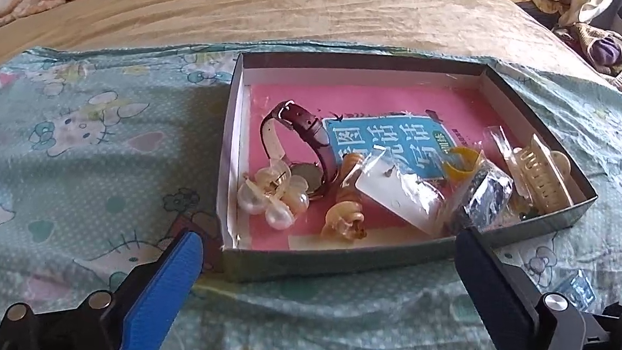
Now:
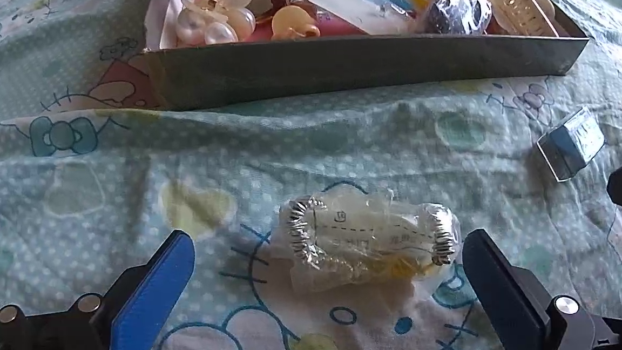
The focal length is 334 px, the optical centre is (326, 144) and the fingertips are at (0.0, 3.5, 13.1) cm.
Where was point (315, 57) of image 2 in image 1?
[360, 257]
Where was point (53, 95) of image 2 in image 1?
[120, 236]
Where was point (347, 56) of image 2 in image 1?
[386, 255]
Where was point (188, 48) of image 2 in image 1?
[259, 250]
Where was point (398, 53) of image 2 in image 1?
[427, 250]
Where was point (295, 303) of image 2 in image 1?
out of view
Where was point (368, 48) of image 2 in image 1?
[404, 250]
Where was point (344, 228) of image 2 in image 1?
out of view
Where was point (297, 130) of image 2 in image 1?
[344, 318]
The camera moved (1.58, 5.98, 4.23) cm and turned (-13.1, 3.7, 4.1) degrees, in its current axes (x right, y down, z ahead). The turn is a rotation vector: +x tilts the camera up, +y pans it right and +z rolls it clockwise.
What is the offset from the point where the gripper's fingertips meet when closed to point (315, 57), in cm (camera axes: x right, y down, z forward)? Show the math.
Same point in image 1: (360, 257)
Lens distortion: small
With the camera's turn undone = (360, 257) rotated by (13.1, -3.7, -4.1) degrees = (342, 175)
Parallax in y = 175 - 57 = 118 px
Pixels from centre = 175 - 144 = 31 px
Depth = (focal length * move down - pixels from centre * move ahead) / parallax = (334 * 5.98 - 31 * 4.23) / 118 = (1997.32 - 131.13) / 118 = 1866.19 / 118 = 15.8 cm
Right of the camera = (x - centre x) * depth / focal length = (315 - 326) * 15.8 / 334 = -0.5 cm
Down from the camera = (y - centre y) * depth / focal length = (57 - 144) * 15.8 / 334 = -4.1 cm
From the fingertips = (right, down, depth) - fingertips = (-0.5, -4.1, 15.8) - (0.0, 3.5, 13.1) = (-0.5, -7.6, 2.7) cm
Would the fingertips close on that exact spot? no
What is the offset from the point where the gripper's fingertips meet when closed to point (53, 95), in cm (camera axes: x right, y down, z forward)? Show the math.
Same point in image 1: (120, 236)
Lens distortion: too large to triangulate
Depth by eye ~ 15.3 cm
Right of the camera ~ -16.9 cm
Down from the camera ~ -3.0 cm
From the fingertips = (right, down, depth) - fingertips = (-16.9, -3.0, 15.3) - (0.0, 3.5, 13.1) = (-16.9, -6.5, 2.2) cm
Would the fingertips close on that exact spot? no
